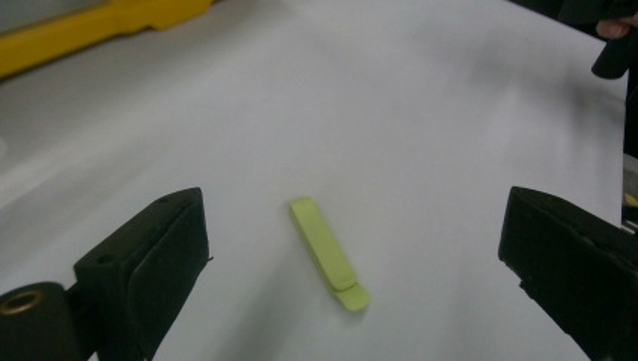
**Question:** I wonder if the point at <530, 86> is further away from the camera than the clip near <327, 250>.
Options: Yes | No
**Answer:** Yes

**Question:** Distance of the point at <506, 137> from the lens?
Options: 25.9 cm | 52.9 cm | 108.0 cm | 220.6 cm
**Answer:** 25.9 cm

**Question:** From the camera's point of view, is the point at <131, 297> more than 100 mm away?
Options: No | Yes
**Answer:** No

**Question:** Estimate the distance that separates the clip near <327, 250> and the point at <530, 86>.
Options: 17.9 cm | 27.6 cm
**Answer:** 27.6 cm

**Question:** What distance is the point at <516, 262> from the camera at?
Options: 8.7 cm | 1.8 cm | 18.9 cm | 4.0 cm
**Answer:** 8.7 cm

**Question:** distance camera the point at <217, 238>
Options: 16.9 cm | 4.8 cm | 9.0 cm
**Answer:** 16.9 cm

